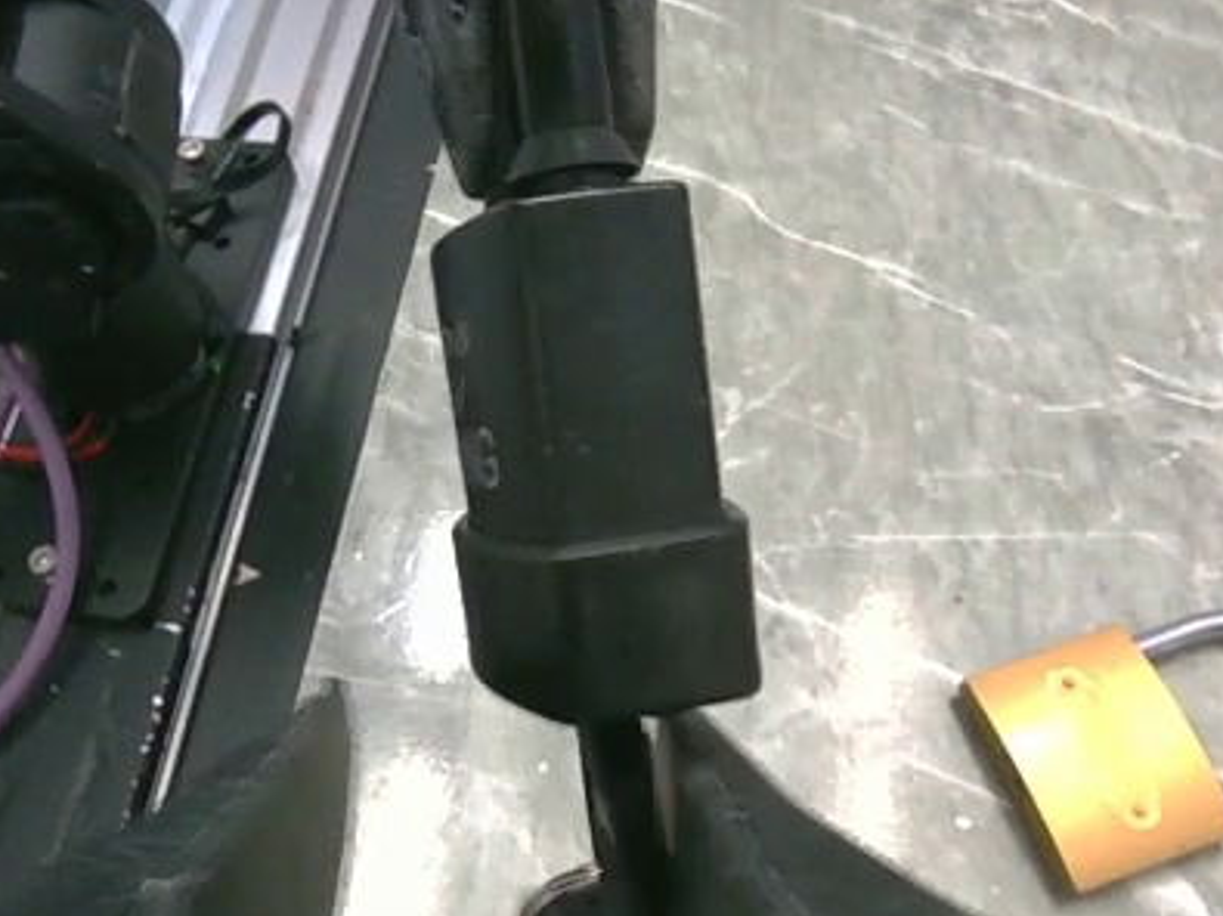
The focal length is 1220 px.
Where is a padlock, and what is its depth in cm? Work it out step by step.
Pixel: (1085, 731)
Edge pixels: (1125, 629), (1205, 847)
Apparent span = √((1205 - 1125)² + (847 - 629)²) = 232 px
Real span ≈ 6.3 cm
Depth = focal length × real span / apparent span = 1220 × 6.3 / 232 = 33.1 cm
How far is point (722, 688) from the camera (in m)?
0.11
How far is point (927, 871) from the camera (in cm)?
34.4
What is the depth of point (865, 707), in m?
0.37
